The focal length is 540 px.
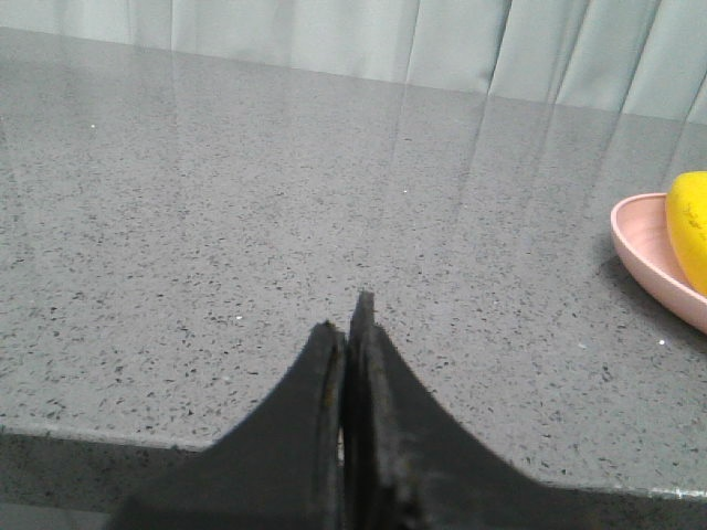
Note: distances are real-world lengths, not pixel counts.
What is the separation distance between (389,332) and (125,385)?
4.32 inches

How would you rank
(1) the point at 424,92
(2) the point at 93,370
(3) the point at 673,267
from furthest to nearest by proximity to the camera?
1. (1) the point at 424,92
2. (3) the point at 673,267
3. (2) the point at 93,370

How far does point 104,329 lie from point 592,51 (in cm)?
71.2

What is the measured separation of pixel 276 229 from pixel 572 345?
0.559ft

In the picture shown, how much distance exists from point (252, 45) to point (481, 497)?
74.2cm

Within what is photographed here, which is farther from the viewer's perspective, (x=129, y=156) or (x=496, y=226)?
(x=129, y=156)

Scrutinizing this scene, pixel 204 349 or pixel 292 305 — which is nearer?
pixel 204 349

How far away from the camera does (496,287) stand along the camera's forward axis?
29.1 cm

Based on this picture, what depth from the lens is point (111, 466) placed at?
180mm

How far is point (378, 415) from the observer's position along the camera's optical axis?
0.081 metres

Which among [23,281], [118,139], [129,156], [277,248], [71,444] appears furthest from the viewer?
[118,139]

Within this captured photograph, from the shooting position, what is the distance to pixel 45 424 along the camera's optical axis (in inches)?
7.01

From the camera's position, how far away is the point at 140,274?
26.0 centimetres

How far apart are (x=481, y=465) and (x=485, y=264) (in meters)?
0.252

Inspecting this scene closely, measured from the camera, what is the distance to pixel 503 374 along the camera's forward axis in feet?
0.751

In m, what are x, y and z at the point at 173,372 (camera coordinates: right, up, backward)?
(-0.068, -0.050, -0.206)

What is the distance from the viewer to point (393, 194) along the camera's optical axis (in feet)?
1.272

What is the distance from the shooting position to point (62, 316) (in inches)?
8.87

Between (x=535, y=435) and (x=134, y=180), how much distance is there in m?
0.280

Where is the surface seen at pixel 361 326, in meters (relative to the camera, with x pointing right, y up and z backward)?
(0.002, -0.018, -0.115)

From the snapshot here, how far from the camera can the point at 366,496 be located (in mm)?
77

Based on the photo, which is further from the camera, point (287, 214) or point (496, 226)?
point (496, 226)

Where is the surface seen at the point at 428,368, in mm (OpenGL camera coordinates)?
(31, -53, -226)
